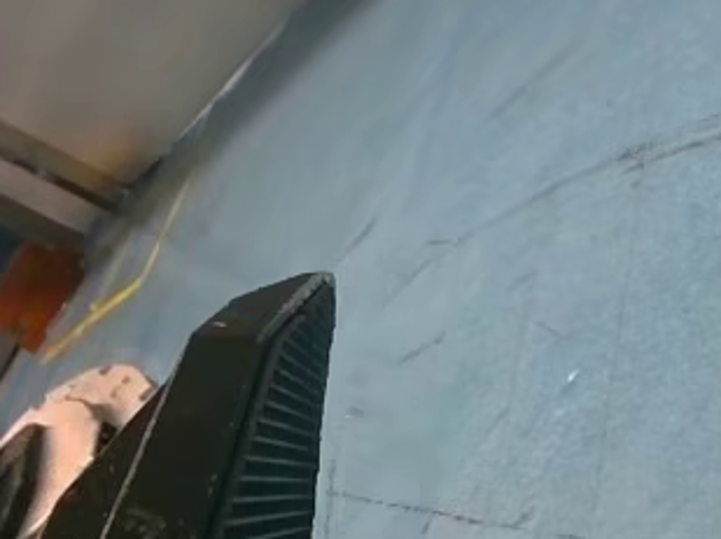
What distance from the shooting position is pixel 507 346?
232 mm

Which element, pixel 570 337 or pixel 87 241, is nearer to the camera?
pixel 570 337

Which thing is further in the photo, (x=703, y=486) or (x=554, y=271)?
(x=554, y=271)

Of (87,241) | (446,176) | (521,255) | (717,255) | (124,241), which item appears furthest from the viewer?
(87,241)

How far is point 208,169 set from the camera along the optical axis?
0.74 metres

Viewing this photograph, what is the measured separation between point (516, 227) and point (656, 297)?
71 mm

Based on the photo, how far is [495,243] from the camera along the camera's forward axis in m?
0.26

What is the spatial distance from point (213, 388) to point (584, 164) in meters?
0.18

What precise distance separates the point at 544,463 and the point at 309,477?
0.378 feet

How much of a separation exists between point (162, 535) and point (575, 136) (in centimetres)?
20.8

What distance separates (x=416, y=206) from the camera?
1.098 ft

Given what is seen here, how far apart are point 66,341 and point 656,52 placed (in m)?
0.79

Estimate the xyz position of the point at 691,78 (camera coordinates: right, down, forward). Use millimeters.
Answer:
(81, -46, 216)

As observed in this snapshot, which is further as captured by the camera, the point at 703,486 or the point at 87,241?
the point at 87,241

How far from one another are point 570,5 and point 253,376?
10.09 inches

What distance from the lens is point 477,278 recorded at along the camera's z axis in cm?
26.3

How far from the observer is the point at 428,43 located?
42.0 centimetres

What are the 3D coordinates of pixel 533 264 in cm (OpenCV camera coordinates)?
(4.6, -0.1, 24.1)

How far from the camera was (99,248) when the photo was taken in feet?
3.45

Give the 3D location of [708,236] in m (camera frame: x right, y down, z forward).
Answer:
(0.072, -0.007, 0.185)

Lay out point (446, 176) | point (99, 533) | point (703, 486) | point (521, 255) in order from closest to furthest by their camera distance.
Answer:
point (99, 533) → point (703, 486) → point (521, 255) → point (446, 176)

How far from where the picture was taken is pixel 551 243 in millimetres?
237

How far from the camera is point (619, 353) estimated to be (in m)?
0.19
